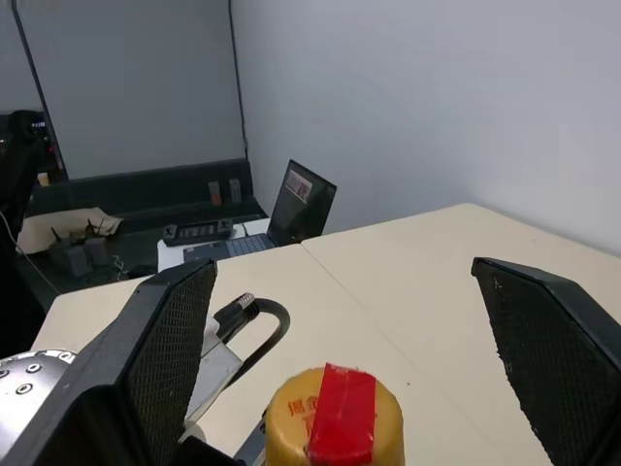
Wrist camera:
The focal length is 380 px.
please estimate depth for point (534, 354)
(in cm) 7.7
the depth at point (400, 377), in cm? 36.3
Find which of point (80, 360) and point (407, 366) lies farther from the camera. point (407, 366)
Who is nearer to the camera, point (411, 371) or point (605, 313)? point (605, 313)
Tell me the distance from the camera to point (341, 450). (in cm) 8.7
distance from point (80, 360) to point (400, 377), in cm? 34.6
